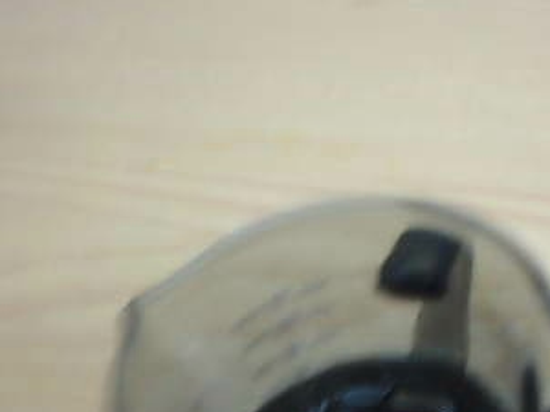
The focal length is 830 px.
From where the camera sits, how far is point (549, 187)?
0.722 ft

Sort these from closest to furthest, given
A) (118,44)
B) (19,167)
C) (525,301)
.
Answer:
1. (525,301)
2. (19,167)
3. (118,44)

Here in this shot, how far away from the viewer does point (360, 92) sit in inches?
11.00

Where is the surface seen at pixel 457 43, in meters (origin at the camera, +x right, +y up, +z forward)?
(0.064, 0.057, 0.292)

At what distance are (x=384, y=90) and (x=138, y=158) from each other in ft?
0.269

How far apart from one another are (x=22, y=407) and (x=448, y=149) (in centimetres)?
13.3

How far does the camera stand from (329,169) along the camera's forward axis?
0.248m

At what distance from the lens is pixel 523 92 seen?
25.9cm

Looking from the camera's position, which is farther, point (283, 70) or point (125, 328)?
point (283, 70)

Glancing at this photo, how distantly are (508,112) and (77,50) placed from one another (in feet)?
0.576

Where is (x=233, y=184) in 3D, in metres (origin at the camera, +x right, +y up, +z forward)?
(-0.012, 0.006, 0.253)

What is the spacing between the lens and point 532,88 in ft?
0.854

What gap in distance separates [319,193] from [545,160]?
6.5cm

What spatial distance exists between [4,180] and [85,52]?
3.26 inches

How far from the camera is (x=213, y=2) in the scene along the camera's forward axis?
0.357 metres

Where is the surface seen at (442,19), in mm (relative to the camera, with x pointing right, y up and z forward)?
(61, 68, 308)

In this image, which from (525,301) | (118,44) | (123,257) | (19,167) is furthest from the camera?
(118,44)

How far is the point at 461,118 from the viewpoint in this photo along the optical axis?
0.838 feet

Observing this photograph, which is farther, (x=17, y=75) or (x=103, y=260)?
(x=17, y=75)

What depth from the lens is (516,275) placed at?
195mm

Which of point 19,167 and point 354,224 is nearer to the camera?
point 354,224

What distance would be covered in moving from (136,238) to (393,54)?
11.5cm

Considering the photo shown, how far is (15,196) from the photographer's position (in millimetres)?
271
